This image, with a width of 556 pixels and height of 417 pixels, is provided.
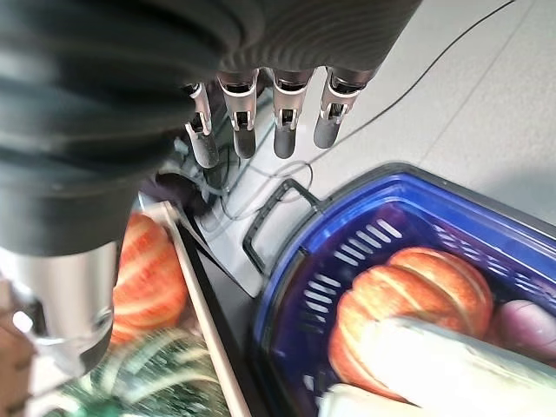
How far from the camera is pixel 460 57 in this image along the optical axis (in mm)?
786

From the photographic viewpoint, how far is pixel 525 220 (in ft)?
0.839

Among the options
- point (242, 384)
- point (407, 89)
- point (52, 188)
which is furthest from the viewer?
point (407, 89)

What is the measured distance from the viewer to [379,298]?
0.332 meters

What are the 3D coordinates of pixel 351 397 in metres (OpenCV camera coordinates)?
(0.097, 0.198, 0.310)

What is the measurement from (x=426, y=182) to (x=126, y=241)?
37.6cm

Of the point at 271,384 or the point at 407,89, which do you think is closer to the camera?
the point at 271,384

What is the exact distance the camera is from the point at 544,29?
65.6cm

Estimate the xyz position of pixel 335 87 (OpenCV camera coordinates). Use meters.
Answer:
(0.032, -0.060, 0.125)

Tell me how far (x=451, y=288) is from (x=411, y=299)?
5.3cm

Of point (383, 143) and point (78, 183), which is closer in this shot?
point (78, 183)

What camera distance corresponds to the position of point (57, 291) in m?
0.058

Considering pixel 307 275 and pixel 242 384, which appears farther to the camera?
pixel 307 275

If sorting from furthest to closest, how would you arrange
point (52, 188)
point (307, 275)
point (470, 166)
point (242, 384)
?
point (470, 166) > point (307, 275) > point (242, 384) > point (52, 188)

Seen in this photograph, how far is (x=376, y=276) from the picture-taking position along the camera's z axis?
0.351 meters

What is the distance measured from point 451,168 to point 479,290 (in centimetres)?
48.0

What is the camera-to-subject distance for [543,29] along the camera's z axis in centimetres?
65.7

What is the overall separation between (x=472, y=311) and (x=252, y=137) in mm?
324

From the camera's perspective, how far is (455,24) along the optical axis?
83.2cm

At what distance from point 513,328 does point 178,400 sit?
0.379m

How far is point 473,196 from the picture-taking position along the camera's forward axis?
287 mm

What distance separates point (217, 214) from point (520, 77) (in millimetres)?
1087

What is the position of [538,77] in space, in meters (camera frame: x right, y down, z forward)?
(0.642, -0.337, 0.636)
